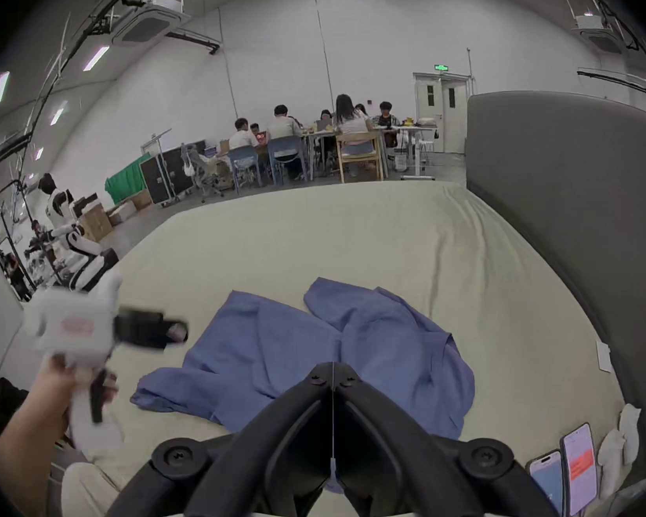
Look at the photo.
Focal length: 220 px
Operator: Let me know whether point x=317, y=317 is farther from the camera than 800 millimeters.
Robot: no
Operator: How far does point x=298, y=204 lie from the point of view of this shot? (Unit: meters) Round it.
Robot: 1.06 meters
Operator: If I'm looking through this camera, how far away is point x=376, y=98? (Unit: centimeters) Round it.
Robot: 448 centimeters
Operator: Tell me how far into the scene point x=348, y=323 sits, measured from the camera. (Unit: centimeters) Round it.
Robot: 42 centimeters
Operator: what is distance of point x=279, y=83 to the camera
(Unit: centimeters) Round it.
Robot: 448 centimeters
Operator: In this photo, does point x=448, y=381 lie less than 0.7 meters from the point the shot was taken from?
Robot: yes
